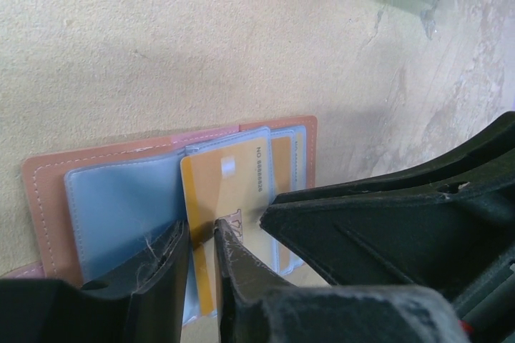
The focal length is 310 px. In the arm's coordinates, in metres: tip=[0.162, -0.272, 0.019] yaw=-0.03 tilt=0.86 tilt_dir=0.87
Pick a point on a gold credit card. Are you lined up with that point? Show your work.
Gold credit card: at (230, 186)
Going straight down, the gripper lands at: (195, 224)
Gap right in the picture ≈ 0.021 m
Gap up in the picture ≈ 0.017 m
Picture right, in the arm's axes = (cos(yaw), sin(yaw)) = (cos(-0.03), sin(-0.03)) = (1.000, -0.030)
Picture up, in the arm's axes = (-sin(yaw), cos(yaw)) = (0.030, 1.000)
Move = gap right × picture right + gap up × picture up = 0.021 × (1.000, -0.030) + 0.017 × (0.030, 1.000) = (0.022, 0.016) m
Target = tip + move = (0.162, -0.272) + (0.022, 0.016) = (0.184, -0.256) m
Length of the move = √(0.022² + 0.016²) = 0.027 m
Lined up (within 0.02 m)? 0.027 ≥ 0.02, so no
